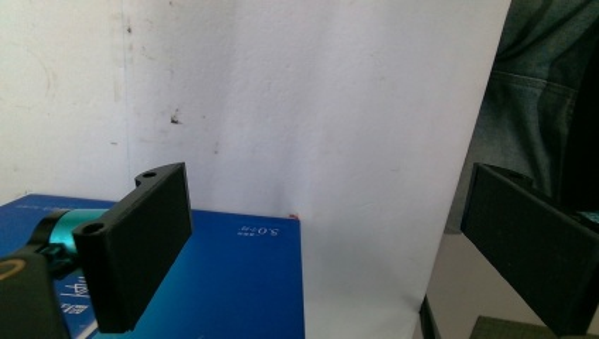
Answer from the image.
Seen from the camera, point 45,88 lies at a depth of 249 millimetres.
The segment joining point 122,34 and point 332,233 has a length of 247 millimetres.
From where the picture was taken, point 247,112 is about 260 millimetres away.
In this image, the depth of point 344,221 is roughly 294 millimetres.
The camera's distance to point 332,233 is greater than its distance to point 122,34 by 58 millimetres.
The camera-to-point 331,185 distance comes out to 282 millimetres.
